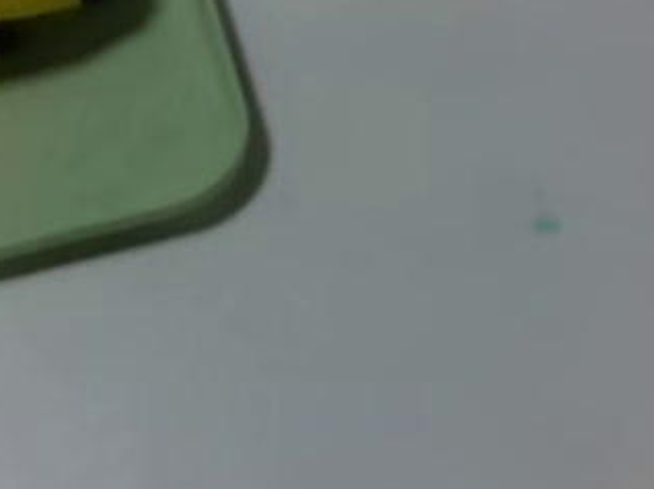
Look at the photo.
In the actual world, the tray seen at 116,155 is how far from the surface at 480,60?
Answer:
0.108 m
Quick one: depth of the surface at 480,81?
Answer:
0.356 m
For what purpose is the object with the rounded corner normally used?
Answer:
Holding or carrying items.
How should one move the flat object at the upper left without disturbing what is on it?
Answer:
Keep it level and move it slowly.
Camera-to-tray seen at 116,155 range?
Answer:
0.346 m
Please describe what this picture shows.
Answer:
The blurry picture shows the rounded corner of a green tray-like object, with part of something yellow above it, on a pale grey surface that bears a small teal mark.
I want to know how far the surface at 249,192 is from the camera.
Answer:
0.341 m
